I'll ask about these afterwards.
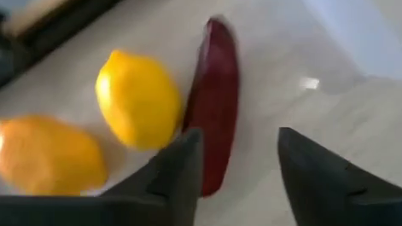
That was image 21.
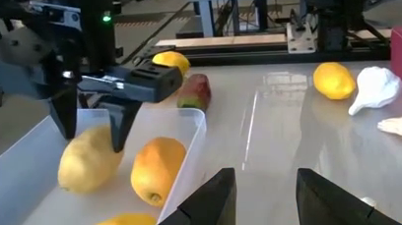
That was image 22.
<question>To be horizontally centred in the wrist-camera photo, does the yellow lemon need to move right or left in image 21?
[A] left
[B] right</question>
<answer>[B]</answer>
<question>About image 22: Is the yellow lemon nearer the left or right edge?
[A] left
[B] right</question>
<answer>[B]</answer>
